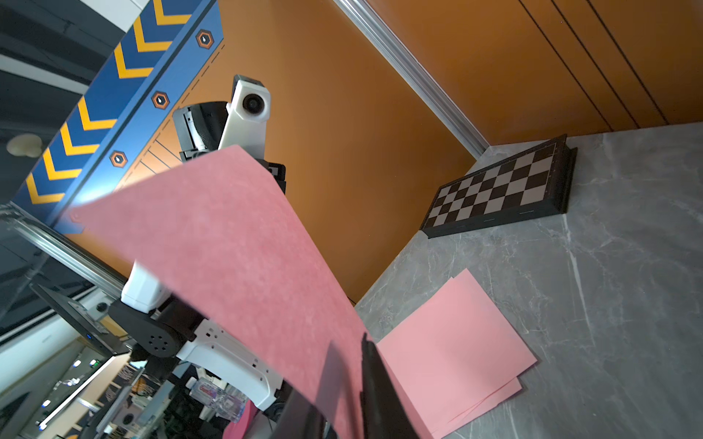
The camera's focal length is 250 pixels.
The range from the camera to the spot at (109, 108) is 0.666m.
The camera sees the spot at (542, 290) at a depth of 0.359m.
The camera depth at the spot at (452, 86) is 0.679m.
